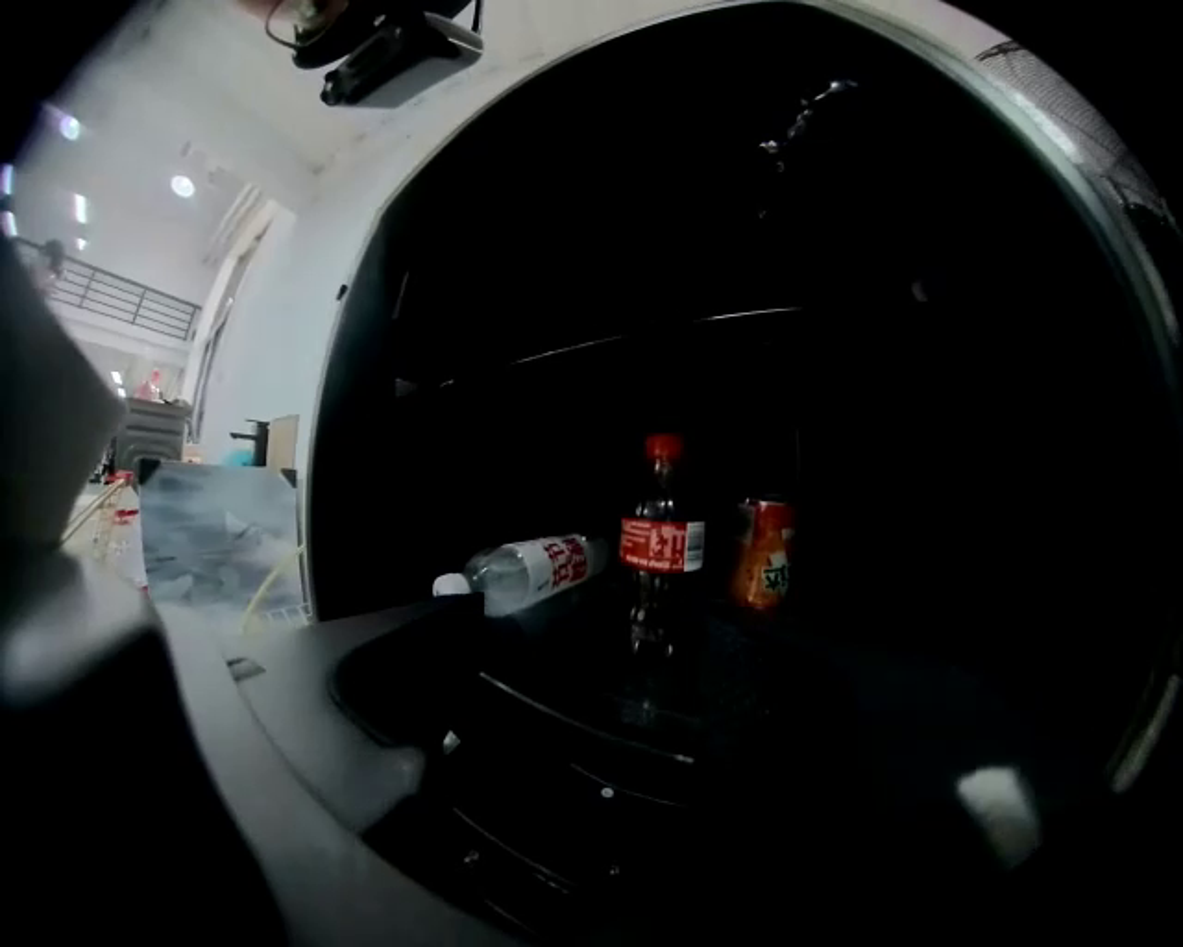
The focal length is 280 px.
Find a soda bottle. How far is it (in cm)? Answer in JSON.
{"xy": [658, 537], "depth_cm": 17.1}
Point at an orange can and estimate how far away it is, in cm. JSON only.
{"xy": [769, 520], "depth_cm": 22.2}
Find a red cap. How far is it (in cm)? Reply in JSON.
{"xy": [658, 444], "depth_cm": 19.3}
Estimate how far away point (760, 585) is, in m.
0.22
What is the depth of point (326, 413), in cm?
14.8
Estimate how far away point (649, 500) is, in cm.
18.8
